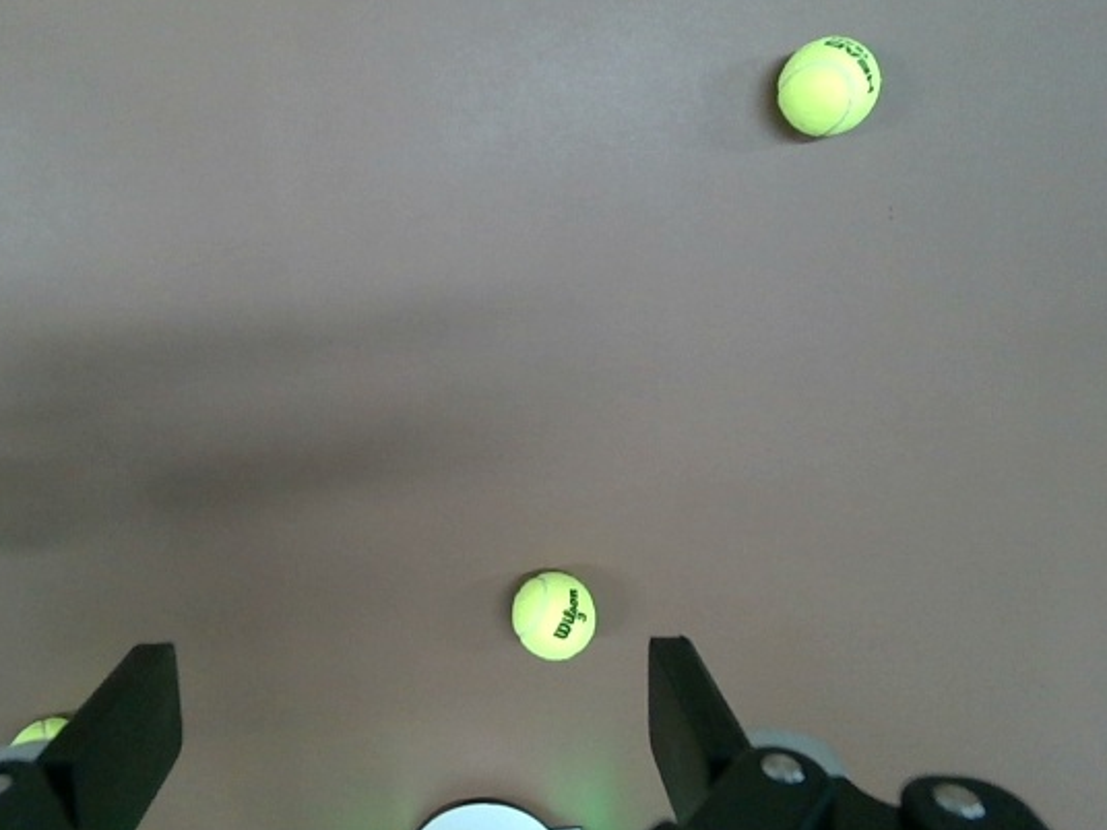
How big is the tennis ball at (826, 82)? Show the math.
True span ~ 6.6 cm
Edge pixels: (808, 44), (850, 129)
Apparent span = sqrt((850 - 808)**2 + (129 - 44)**2) = 95 px
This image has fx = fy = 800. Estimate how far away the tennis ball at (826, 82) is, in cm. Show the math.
Distance = focal length * true span / apparent span = 800 * 6.6 / 95 = 55.6 cm
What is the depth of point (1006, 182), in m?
0.606
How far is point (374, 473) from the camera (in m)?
0.668
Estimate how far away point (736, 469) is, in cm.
66.3
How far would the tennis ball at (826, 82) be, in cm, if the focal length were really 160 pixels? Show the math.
Distance = focal length * true span / apparent span = 160 * 6.6 / 95 = 11.1 cm
